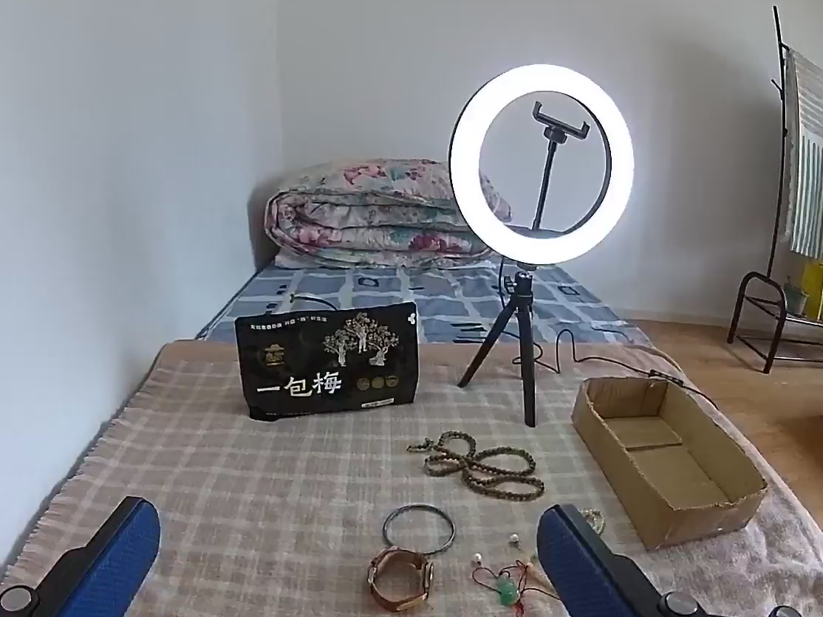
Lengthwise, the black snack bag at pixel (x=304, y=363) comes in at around 0.235 metres.
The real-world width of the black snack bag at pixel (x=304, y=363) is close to 0.140 metres.
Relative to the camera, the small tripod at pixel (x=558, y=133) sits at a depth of 0.441 metres.
